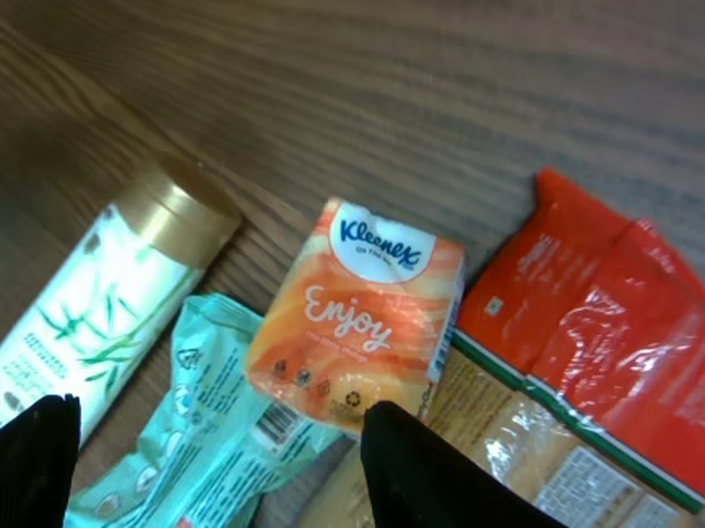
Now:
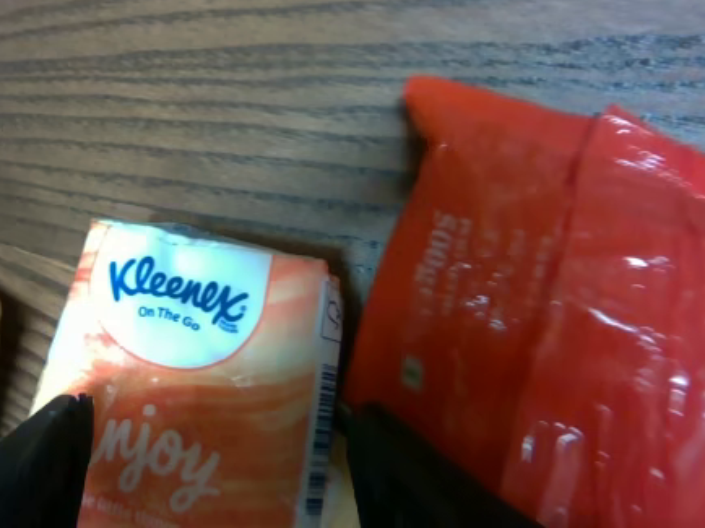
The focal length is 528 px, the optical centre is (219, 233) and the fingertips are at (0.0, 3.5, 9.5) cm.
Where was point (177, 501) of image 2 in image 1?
[366, 346]
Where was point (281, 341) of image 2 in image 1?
[436, 280]
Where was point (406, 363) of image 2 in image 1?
[493, 300]
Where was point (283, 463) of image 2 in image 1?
[426, 340]
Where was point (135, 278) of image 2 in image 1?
[356, 231]
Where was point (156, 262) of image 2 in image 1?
[368, 226]
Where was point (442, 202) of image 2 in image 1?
[546, 230]
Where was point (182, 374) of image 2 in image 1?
[377, 285]
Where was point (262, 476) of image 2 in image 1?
[414, 344]
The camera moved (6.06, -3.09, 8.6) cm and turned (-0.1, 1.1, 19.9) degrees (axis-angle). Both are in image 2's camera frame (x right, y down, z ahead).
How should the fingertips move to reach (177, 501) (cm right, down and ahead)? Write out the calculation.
Same point in image 1: (366, 346)
Lens distortion: small
Corrected for the turn = (366, 346) rotated by (0.1, -1.1, -19.9) degrees = (385, 290)
Parallax in y = 290 - 501 = -211 px
Pixels from centre = 290 - 233 = 57 px
Depth = (focal length * move down - pixels from centre * move ahead) / parallax = (528 * (-3.09) - 57 * 8.6) / (-211) = (-1631.52 - 490.2) / (-211) = -2121.72 / (-211) = 10.1 cm
Right of the camera = (x - centre x) * depth / focal length = (177 - 219) * 10.1 / 528 = -0.8 cm
Down from the camera = (y - centre y) * depth / focal length = (501 - 233) * 10.1 / 528 = 5.1 cm
From the fingertips = (right, down, depth) - fingertips = (-0.8, 5.1, 10.1) - (0.0, 3.5, 9.5) = (-0.8, 1.6, 0.6) cm
Would the fingertips close on that exact spot? maybe
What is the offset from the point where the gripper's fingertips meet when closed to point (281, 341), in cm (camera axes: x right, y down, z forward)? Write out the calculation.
Same point in image 1: (436, 280)
Lens distortion: small
Corrected for the turn = (436, 280) rotated by (0.1, -1.1, -19.9) degrees = (427, 204)
Parallax in x = 427 - 281 = 146 px
Pixels from centre = 427 - 219 = 208 px
Depth = (focal length * move right - pixels from centre * move ahead) / parallax = (528 * 6.06 - 208 * 8.6) / 146 = (3199.68 - 1788.8) / 146 = 1410.88 / 146 = 9.7 cm
Right of the camera = (x - centre x) * depth / focal length = (281 - 219) * 9.7 / 528 = 1.1 cm
Down from the camera = (y - centre y) * depth / focal length = (341 - 233) * 9.7 / 528 = 2.0 cm
From the fingertips = (right, down, depth) - fingertips = (1.1, 2.0, 9.7) - (0.0, 3.5, 9.5) = (1.1, -1.5, 0.2) cm
Would the fingertips close on that exact spot? maybe
